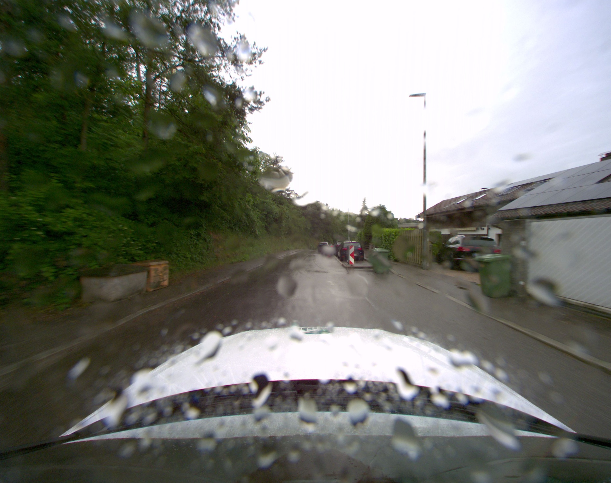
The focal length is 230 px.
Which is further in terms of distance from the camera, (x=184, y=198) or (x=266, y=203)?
(x=266, y=203)

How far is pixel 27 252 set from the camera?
15.3 ft

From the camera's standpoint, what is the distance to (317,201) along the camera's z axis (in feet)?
245

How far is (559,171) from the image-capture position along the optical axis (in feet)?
49.3

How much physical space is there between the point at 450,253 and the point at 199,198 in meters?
11.9

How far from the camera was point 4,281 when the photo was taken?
16.8 ft

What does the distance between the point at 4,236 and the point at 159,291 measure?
11.3 ft

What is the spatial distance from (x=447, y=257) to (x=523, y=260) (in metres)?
6.45

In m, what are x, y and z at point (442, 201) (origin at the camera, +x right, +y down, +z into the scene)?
(15.46, -4.39, 26.60)

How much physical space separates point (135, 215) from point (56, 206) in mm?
2975

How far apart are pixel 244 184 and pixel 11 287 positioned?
6.26m

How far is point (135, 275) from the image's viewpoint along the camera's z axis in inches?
235

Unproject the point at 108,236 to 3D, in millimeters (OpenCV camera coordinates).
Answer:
(-5190, -85, 5906)

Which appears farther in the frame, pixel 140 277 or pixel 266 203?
pixel 266 203

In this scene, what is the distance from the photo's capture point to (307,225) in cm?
6318

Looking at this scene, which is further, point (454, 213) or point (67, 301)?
point (454, 213)

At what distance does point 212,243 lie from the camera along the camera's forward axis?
42.8 feet

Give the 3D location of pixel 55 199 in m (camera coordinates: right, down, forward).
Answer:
(-5.79, -0.92, 5.19)

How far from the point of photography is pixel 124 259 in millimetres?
6728

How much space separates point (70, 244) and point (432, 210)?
27444 mm

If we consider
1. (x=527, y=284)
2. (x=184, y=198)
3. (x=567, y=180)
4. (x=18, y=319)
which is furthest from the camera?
(x=567, y=180)

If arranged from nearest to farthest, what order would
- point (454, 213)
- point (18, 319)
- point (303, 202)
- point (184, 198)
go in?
point (18, 319), point (184, 198), point (454, 213), point (303, 202)

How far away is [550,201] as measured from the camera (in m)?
11.4
